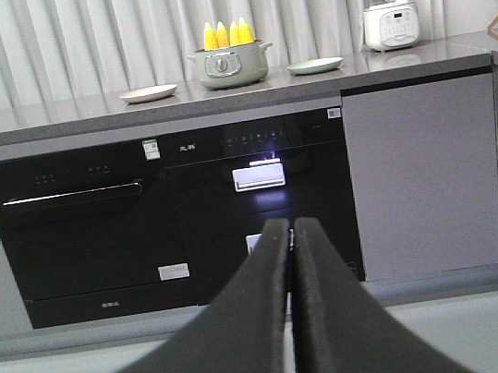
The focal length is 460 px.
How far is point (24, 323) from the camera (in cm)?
162.6
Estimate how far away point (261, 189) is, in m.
1.503
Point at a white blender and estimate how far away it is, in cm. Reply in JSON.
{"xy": [390, 14], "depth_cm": 174.9}
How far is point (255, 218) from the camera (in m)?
1.532
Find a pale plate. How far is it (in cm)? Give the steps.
Location: (151, 92)
Edge pixels: (121, 98), (174, 89)
Apparent size = sqrt((174 - 121)^2 + (98 - 89)^2) = 54 px
Physical size ≈ 17.5 cm
Depth = focal length * physical size / apparent size = 460 * 17.5 / 54 = 149.1 cm
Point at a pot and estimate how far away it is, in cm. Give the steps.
Location: (236, 65)
Edge pixels: (195, 71), (266, 60)
Apparent size = sqrt((266 - 195)^2 + (71 - 60)^2) = 72 px
Physical size ≈ 24.1 cm
Depth = focal length * physical size / apparent size = 460 * 24.1 / 72 = 154.0 cm
